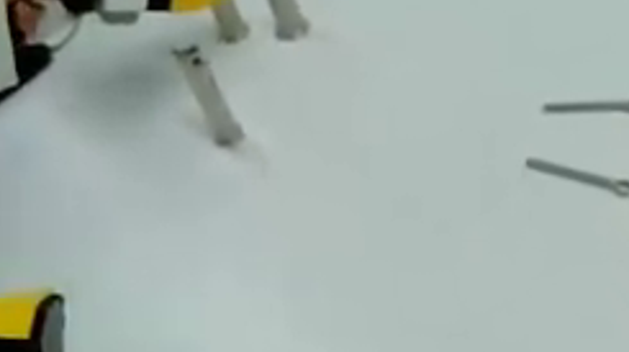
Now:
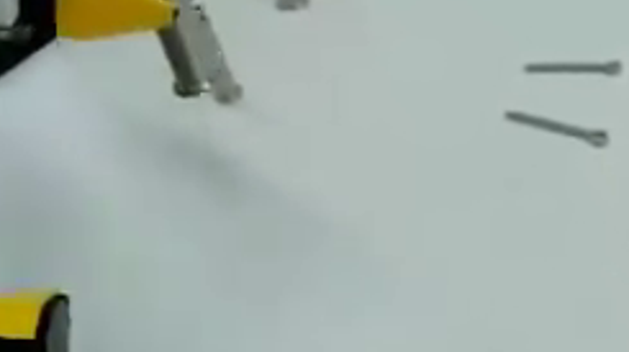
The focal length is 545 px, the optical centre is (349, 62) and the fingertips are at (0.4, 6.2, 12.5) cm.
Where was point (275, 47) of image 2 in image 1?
[278, 81]
